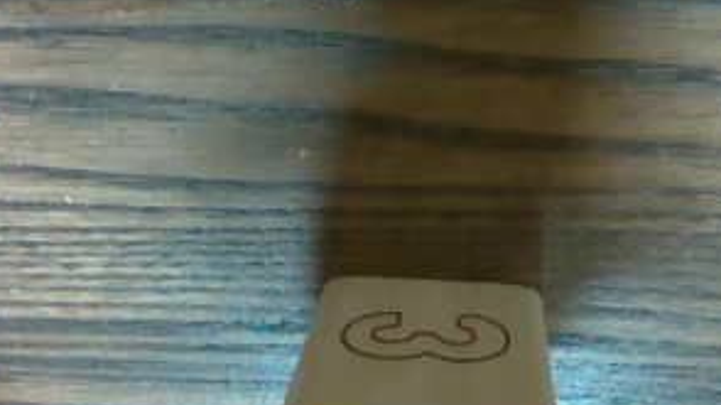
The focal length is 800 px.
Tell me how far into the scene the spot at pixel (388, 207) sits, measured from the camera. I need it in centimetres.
10.5 cm

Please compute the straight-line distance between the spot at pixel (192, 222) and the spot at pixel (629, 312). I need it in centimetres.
6.1 cm

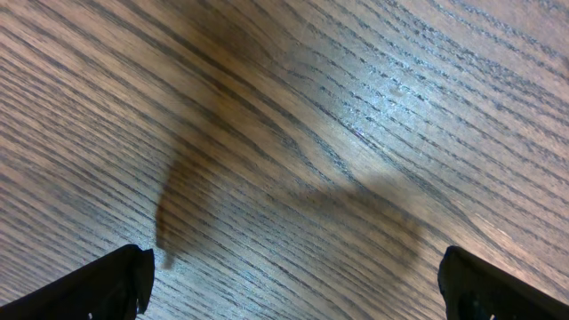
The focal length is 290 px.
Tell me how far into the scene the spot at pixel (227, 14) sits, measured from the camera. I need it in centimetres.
9.0 cm

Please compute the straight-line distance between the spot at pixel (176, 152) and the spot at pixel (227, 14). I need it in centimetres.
4.8 cm

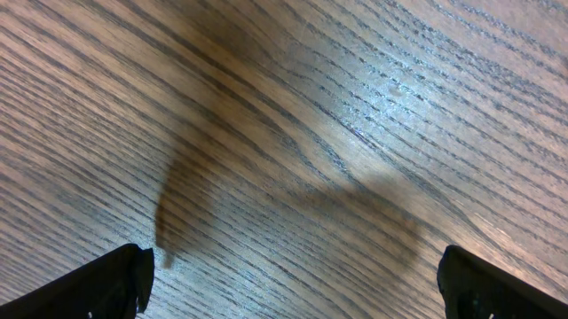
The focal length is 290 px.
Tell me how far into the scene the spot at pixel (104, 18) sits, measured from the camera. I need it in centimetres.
8.5 cm

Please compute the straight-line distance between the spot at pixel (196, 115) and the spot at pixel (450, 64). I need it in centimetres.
8.0 cm

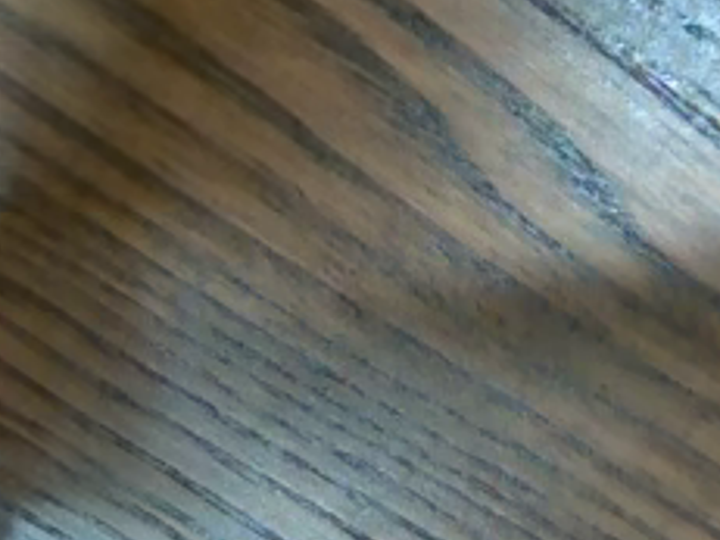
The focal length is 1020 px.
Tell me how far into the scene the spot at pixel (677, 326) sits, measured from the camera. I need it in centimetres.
9.9 cm

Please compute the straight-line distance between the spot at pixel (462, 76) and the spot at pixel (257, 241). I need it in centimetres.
2.5 cm

